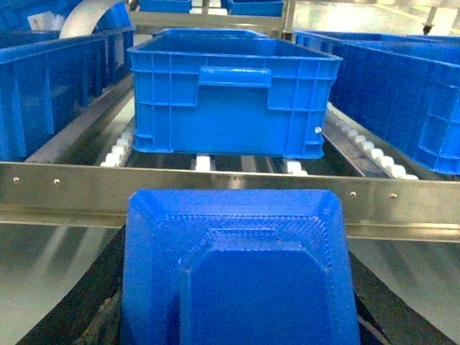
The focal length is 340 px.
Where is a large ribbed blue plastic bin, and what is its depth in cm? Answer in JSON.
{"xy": [235, 266], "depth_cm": 6.0}
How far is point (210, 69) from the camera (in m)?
0.484
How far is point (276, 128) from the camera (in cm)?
53.7
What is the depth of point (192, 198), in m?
0.070
